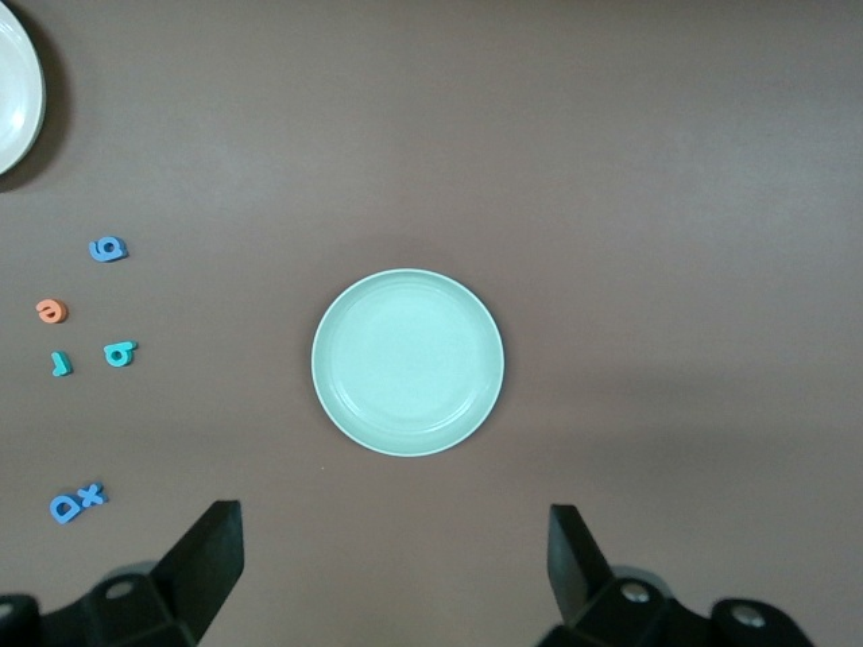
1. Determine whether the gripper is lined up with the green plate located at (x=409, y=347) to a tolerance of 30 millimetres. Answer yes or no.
Yes
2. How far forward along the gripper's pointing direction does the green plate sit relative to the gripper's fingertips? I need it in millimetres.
395
